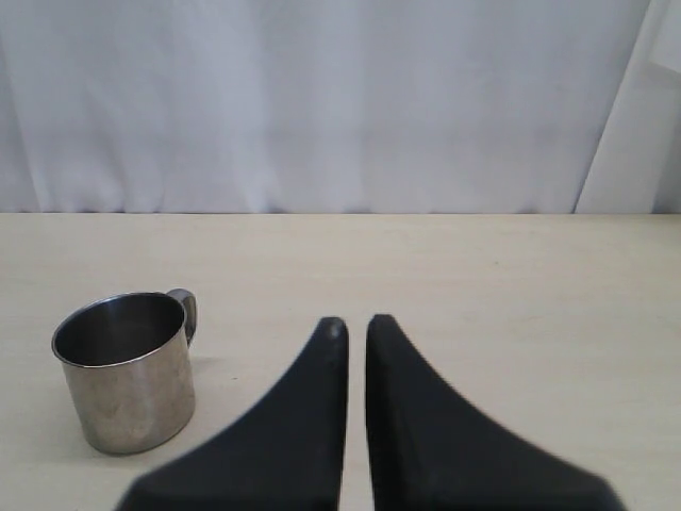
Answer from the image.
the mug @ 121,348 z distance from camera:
40.2 cm.
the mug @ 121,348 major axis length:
11.0 cm.
